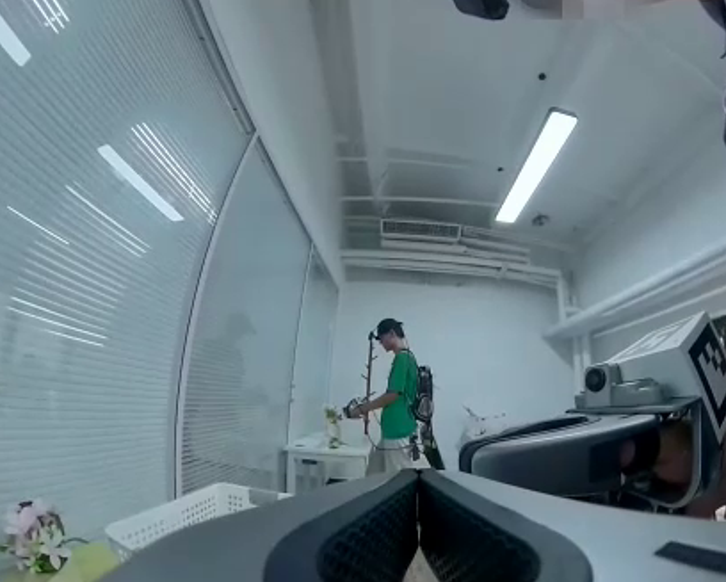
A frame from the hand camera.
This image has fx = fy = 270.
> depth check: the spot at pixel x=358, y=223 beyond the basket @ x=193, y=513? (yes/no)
Yes.
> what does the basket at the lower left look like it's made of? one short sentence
It looks like it's made of plastic.
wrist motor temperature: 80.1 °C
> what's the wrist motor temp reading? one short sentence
The wrist motor temperature reads 80.1 °C.
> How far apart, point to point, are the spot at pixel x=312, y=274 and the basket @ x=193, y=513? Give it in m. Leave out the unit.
2.10
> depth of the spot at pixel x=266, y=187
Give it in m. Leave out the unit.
1.58
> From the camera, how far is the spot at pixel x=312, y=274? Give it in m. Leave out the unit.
2.43
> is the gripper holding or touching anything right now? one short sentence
No, the gripper doesn't appear to be holding anything.
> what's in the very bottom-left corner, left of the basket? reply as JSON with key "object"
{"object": "pink and white flowers"}
